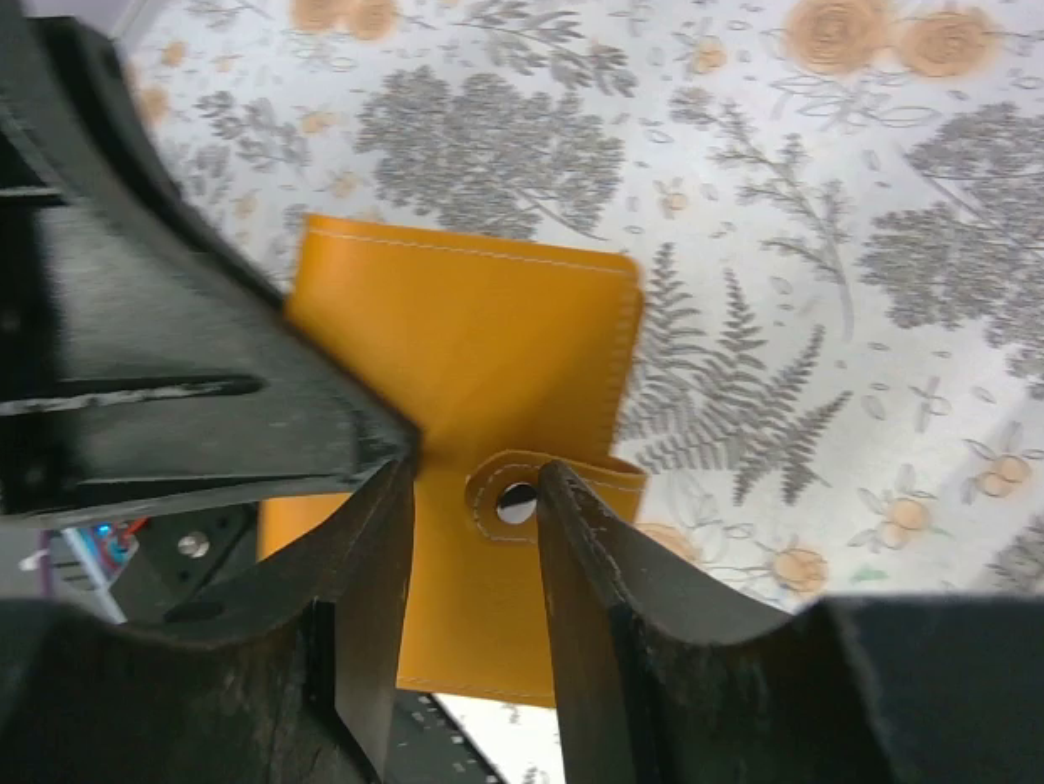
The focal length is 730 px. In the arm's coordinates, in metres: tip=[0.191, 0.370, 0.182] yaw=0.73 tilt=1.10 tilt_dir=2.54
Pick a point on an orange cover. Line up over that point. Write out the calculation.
Orange cover: pixel (483, 325)
Going straight down, the gripper lands at: (484, 478)
Error right in the picture ≈ 0.005 m
Error up in the picture ≈ 0.031 m
Picture right, in the arm's axes = (cos(yaw), sin(yaw)) = (cos(0.73), sin(0.73)) = (0.745, 0.667)
Picture up, in the arm's axes = (-sin(yaw), cos(yaw)) = (-0.667, 0.745)
Move = error right × picture right + error up × picture up = 0.005 × (0.745, 0.667) + 0.031 × (-0.667, 0.745) = (-0.017, 0.026) m
Goal = tip + move = (0.191, 0.370) + (-0.017, 0.026) = (0.174, 0.396) m
Distance to move = √((-0.017)² + 0.026²) = 0.031 m
Lined up already (within 0.02 m)? 0.031 ≥ 0.02, so no
